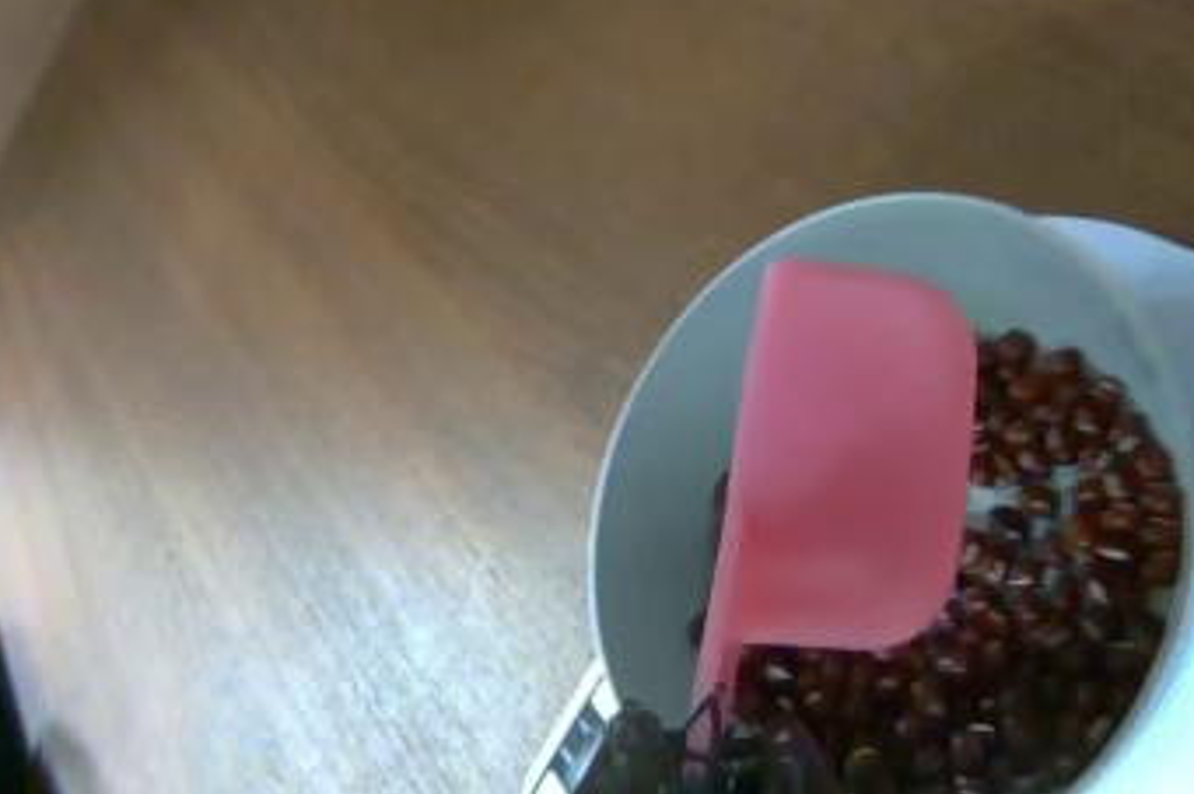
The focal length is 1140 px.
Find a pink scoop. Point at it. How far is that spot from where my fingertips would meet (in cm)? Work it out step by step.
Where the fingertips would meet: at (730, 776), depth ≈ 9.5 cm
Pink scoop: at (849, 487), depth ≈ 12.1 cm
Ahead = object depth - fingertip depth = 12.1 - 9.5 = 2.6 cm
Right of the fingertips ≈ 1.3 cm
Down from the fingertips ≈ -2.1 cm
Straight-line distance = sqrt(ahead^2 + right^2 + down^2) = sqrt(2.6^2 + 1.3^2 + (-2.1)^2) = 3.6 cm
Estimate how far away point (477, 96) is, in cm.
47.0
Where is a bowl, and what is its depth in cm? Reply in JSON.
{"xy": [1017, 274], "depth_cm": 21.6}
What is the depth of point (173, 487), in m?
0.532
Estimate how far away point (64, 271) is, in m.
0.696
